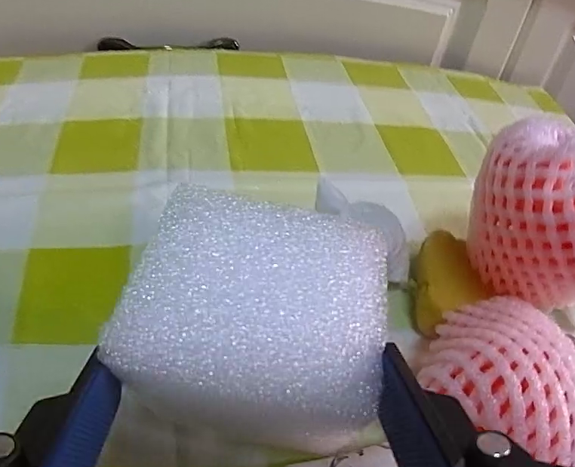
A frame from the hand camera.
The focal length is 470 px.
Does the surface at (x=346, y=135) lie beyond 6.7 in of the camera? yes
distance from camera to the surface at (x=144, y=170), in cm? 26.9
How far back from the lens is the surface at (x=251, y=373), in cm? 10.5
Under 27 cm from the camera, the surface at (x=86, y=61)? no
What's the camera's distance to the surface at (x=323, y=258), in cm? 12.8
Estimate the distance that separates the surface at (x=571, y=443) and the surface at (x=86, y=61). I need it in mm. 406
